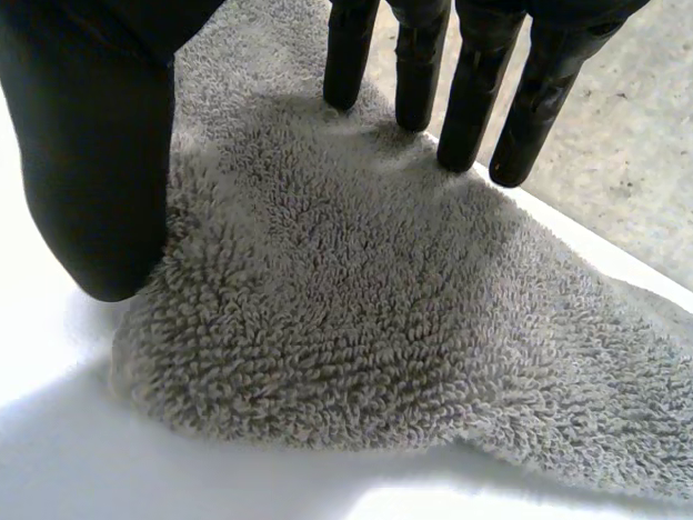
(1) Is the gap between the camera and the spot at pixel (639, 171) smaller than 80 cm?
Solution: yes
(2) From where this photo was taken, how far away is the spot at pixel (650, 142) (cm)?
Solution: 56.8 cm
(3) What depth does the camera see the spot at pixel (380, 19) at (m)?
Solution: 0.713 m
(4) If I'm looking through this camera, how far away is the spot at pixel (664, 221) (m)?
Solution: 0.577 m
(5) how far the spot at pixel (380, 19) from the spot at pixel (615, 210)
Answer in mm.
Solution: 468 mm
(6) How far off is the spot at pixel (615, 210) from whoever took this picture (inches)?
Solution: 23.7 in
